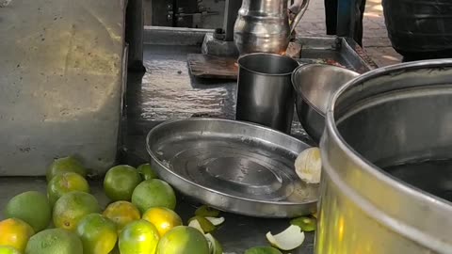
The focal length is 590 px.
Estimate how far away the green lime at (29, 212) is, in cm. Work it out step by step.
Edge pixels: (4, 211), (51, 211)
True size ~ 9.9 cm
Size in the image = 51 - 4 = 47 px
Distance from the camera = focal length * true size / size in the image = 590 * 9.9 / 47 = 124.3 cm
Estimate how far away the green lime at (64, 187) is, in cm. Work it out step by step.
Edge pixels: (47, 195), (87, 181)
True size ~ 9.6 cm
Size in the image = sqrt((87 - 47)**2 + (195 - 181)**2) = 42 px
Distance from the camera = focal length * true size / size in the image = 590 * 9.6 / 42 = 134.9 cm
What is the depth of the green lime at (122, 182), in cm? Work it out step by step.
Edge pixels: (103, 180), (141, 180)
True size ~ 9.0 cm
Size in the image = 141 - 103 = 38 px
Distance from the camera = focal length * true size / size in the image = 590 * 9.0 / 38 = 139.7 cm
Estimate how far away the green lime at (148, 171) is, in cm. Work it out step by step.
Edge pixels: (136, 168), (158, 178)
True size ~ 5.8 cm
Size in the image = sqrt((158 - 136)**2 + (178 - 168)**2) = 24 px
Distance from the camera = focal length * true size / size in the image = 590 * 5.8 / 24 = 142.6 cm
